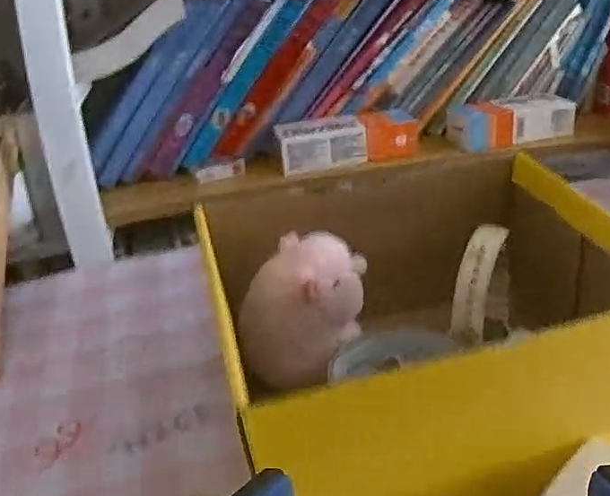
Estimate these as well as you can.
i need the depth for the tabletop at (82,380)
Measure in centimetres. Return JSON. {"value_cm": 48.2}
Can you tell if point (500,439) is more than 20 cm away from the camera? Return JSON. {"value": true}
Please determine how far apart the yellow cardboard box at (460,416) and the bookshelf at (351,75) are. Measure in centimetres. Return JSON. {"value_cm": 50.2}
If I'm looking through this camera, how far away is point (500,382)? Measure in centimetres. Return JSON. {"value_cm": 27.8}
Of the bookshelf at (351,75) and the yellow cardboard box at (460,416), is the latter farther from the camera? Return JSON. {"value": false}
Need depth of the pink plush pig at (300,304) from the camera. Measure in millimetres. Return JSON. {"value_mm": 389}
